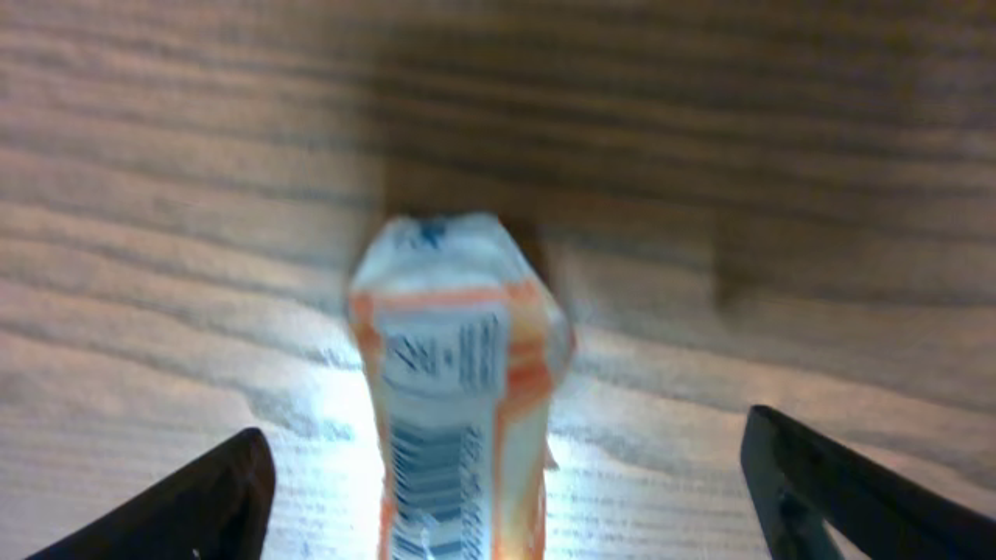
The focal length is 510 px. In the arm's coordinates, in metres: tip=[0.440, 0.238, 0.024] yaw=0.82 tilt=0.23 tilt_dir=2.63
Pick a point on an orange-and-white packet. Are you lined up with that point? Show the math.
Orange-and-white packet: pixel (461, 327)
Spot straight below the gripper: (500, 392)
Gap right in the picture ~ -0.004 m
Gap up in the picture ~ 0.031 m
Picture right, in the arm's axes = (cos(yaw), sin(yaw)) = (cos(0.82), sin(0.82)) = (0.682, 0.731)
Picture up, in the arm's axes = (-sin(yaw), cos(yaw)) = (-0.731, 0.682)
Move = gap right * picture right + gap up * picture up = -0.004 * (0.682, 0.731) + 0.031 * (-0.731, 0.682) = (-0.025, 0.018) m
Target = tip + move = (0.440, 0.238) + (-0.025, 0.018) = (0.415, 0.256) m
Distance to move = sqrt((-0.025)**2 + 0.018**2) = 0.031 m
Lined up (within 0.02 m)? 0.031 >= 0.02, so no
